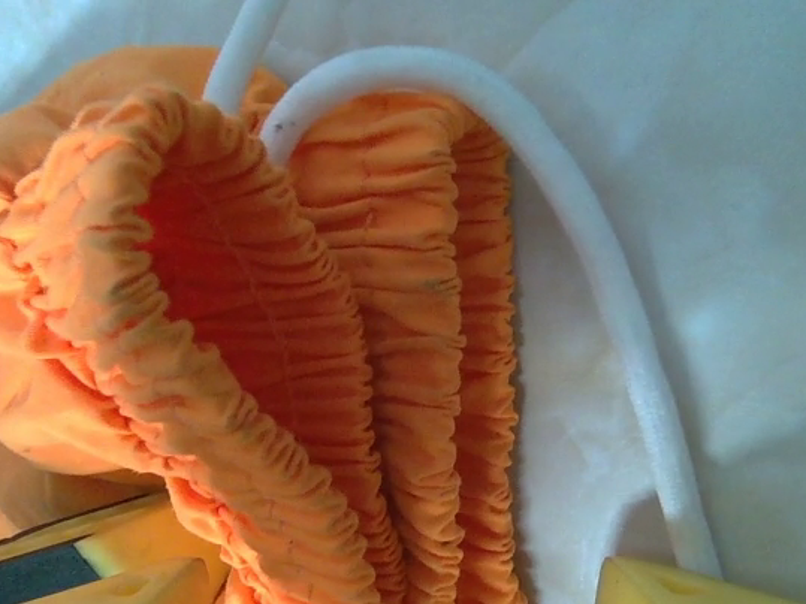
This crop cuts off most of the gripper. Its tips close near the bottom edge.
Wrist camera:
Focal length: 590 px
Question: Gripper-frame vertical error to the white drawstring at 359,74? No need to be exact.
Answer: 7 cm up.

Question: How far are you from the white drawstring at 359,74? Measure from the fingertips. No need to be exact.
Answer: 8 cm.

